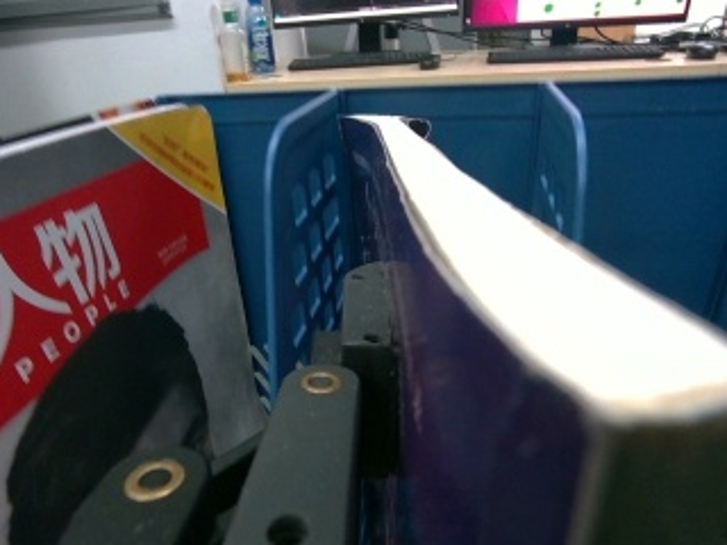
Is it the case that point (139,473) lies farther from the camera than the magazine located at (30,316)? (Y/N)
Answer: N
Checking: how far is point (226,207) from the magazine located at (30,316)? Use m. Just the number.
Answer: 0.110
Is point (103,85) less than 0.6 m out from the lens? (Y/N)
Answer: N
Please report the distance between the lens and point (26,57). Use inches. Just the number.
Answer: 53.0
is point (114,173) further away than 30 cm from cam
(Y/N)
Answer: N
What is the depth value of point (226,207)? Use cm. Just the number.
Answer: 23.8
